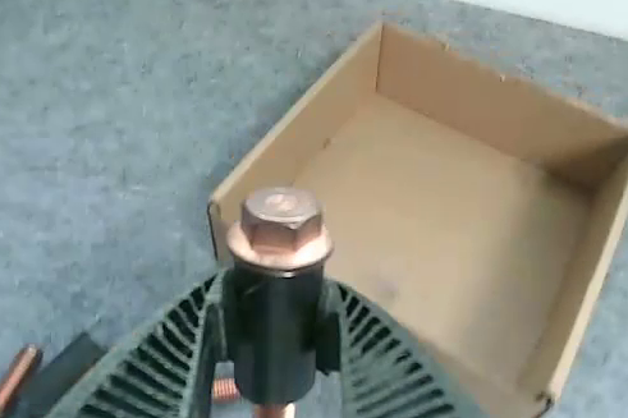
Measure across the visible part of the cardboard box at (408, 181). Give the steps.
Actual span ~ 15.1 cm
Edge pixels: (291, 110), (597, 296)
Span in pixels = sqrt((597 - 291)**2 + (296 - 110)**2) = 358 px
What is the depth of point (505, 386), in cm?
20.3
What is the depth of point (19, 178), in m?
0.307
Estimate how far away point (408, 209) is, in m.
0.303
